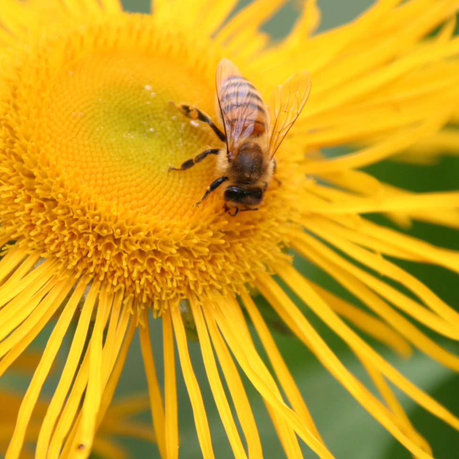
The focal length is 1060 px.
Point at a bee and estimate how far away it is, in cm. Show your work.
Pixel: (247, 134)
Opposite edges: (225, 210), (294, 73)
Size in pixels = √((294 - 225)² + (210 - 73)²) = 153 px
Actual size ≈ 1.3 cm
Distance = focal length · actual size / size in pixels = 1060 · 1.3 / 153 = 9.0 cm
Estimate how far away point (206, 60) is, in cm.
9.5
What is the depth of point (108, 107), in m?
0.089
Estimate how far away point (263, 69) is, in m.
0.100
